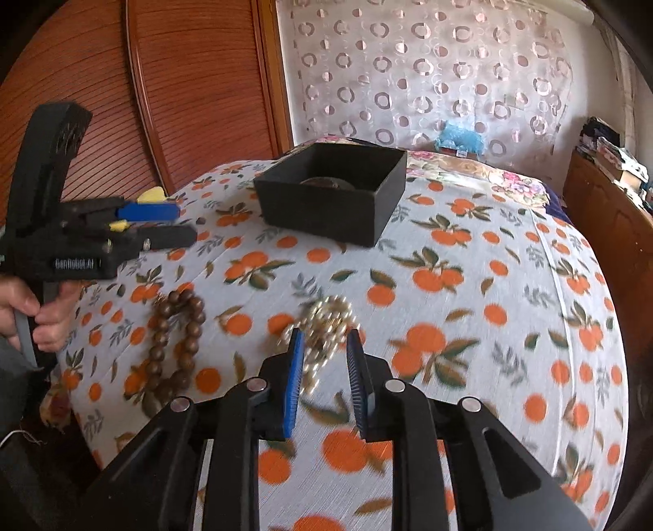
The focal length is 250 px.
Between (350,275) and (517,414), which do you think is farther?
(350,275)

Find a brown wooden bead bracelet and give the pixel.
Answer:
[176, 343]

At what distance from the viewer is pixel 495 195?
27.4 cm

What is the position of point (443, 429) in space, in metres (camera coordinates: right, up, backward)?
(0.038, -0.050, -0.064)

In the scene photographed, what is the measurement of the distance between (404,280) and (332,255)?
0.224 ft

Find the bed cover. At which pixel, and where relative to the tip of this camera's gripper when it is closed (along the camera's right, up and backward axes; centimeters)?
[469, 286], offset (11.7, 2.8, -5.3)

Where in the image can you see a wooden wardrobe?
[163,82]

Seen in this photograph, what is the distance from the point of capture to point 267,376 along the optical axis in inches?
3.18

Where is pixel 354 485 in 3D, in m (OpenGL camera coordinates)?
(0.015, -0.109, -0.096)

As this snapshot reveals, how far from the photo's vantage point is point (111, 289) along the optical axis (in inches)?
8.91

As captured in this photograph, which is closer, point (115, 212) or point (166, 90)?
point (115, 212)

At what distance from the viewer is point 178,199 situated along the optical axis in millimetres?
377

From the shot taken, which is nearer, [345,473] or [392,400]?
[392,400]

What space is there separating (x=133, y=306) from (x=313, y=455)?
0.724ft

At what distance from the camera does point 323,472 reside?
10.4 centimetres

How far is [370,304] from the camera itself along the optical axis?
18.1 centimetres

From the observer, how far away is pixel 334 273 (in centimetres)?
20.7

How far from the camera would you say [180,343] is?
0.556ft

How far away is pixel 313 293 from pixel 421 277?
8.8cm

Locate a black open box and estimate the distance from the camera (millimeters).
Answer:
[333, 191], 200 millimeters

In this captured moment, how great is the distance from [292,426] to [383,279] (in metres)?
0.148
